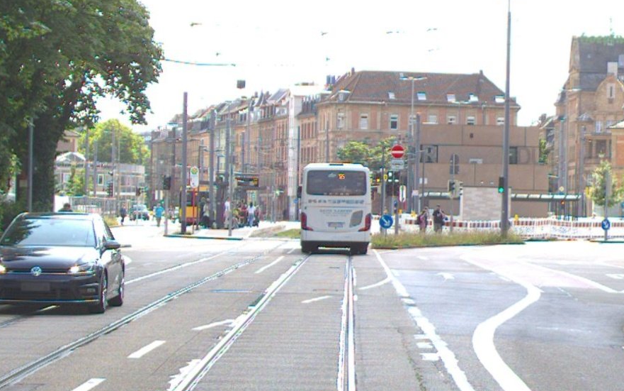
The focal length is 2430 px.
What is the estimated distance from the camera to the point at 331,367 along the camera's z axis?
23722 mm

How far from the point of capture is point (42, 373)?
73.6 ft

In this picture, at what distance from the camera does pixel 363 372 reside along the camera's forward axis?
2366 centimetres

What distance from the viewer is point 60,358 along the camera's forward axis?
24.4m

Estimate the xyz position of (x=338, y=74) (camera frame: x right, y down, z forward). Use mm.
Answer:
(839, -3862, 77973)

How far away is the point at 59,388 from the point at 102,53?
55.4m

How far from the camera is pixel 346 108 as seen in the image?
255 feet

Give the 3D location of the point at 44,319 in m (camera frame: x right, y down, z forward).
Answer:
(-3.49, 1.61, 31.78)

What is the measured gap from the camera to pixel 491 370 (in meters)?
24.0

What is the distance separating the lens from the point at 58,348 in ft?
84.2

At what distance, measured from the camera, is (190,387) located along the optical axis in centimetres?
2116

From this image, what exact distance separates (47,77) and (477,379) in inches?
2174

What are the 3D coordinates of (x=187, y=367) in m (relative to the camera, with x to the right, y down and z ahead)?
(-1.21, 1.65, 23.59)

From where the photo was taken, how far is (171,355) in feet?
81.6
